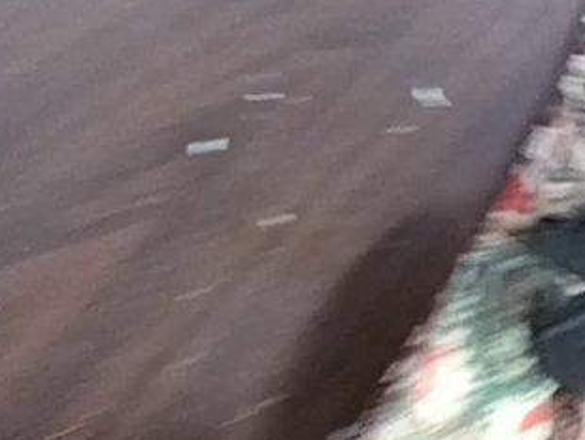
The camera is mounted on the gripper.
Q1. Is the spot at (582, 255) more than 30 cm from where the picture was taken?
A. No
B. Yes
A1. A.

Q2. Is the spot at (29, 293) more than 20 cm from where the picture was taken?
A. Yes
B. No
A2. B.

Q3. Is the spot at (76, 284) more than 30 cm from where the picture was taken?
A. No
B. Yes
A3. A.

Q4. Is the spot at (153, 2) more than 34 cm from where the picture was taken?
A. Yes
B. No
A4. B.

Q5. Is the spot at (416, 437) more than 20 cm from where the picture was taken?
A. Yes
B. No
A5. B.

